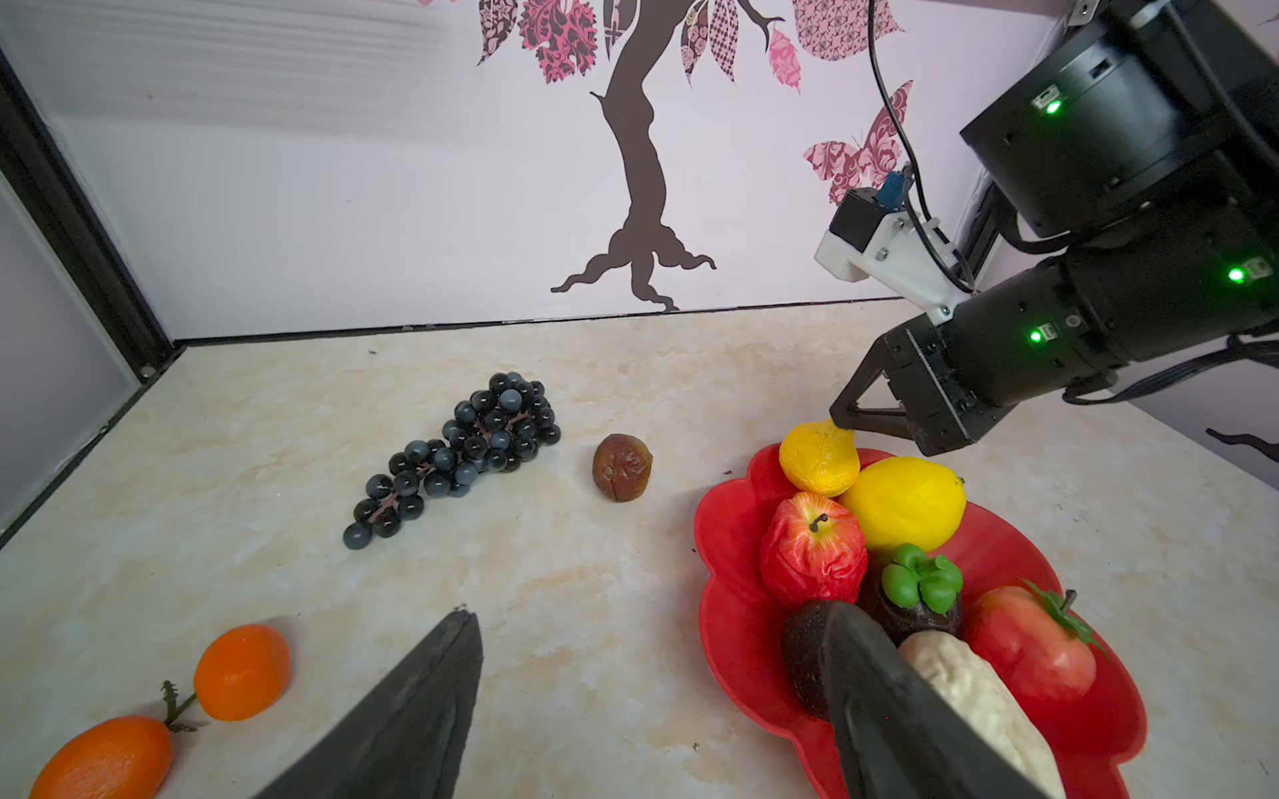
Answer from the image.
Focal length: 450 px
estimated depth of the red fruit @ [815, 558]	277 millimetres
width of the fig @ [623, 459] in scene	46 millimetres
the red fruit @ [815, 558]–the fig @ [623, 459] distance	153 millimetres
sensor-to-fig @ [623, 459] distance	358 millimetres
